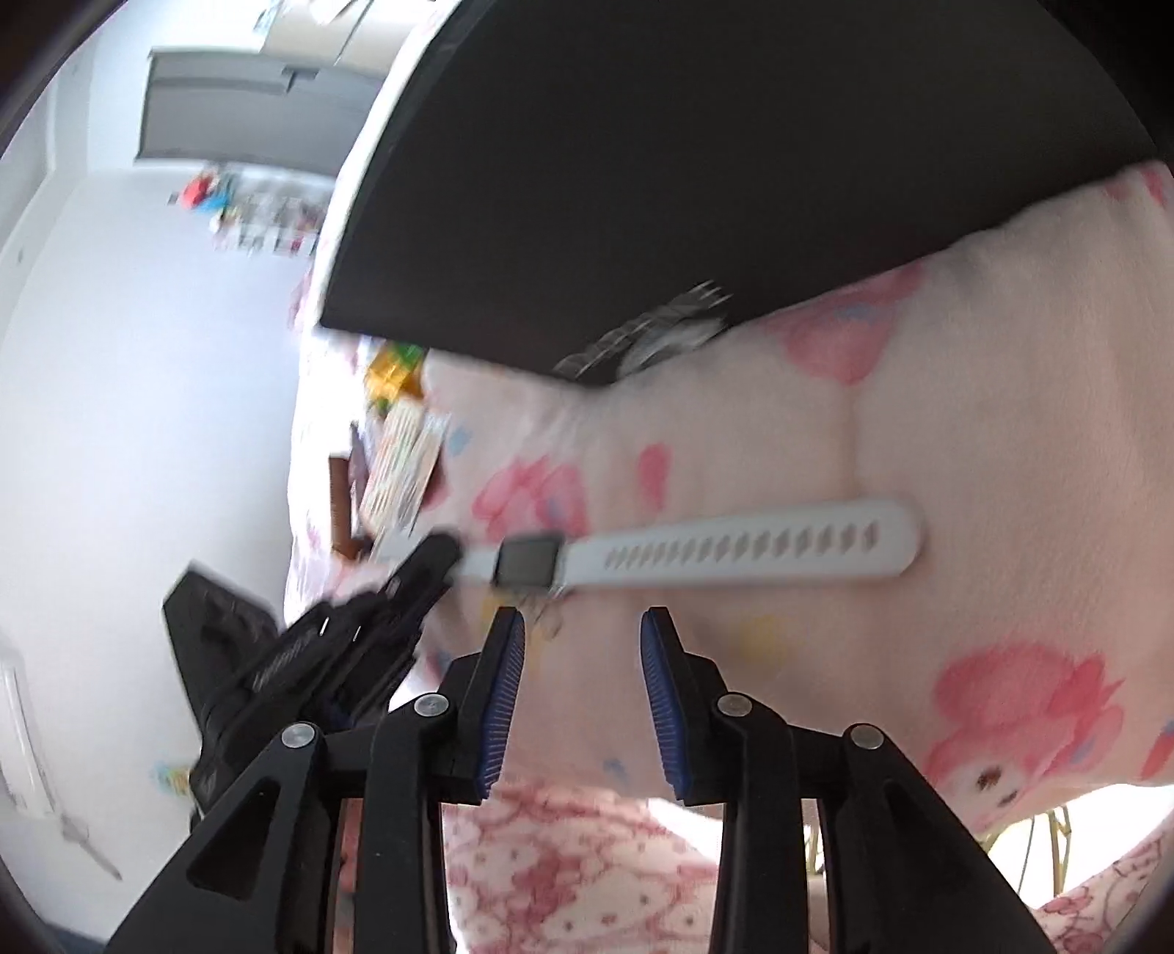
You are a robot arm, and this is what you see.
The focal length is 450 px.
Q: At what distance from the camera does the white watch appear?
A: approximately 8.2 cm
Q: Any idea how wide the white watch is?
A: approximately 1.6 cm
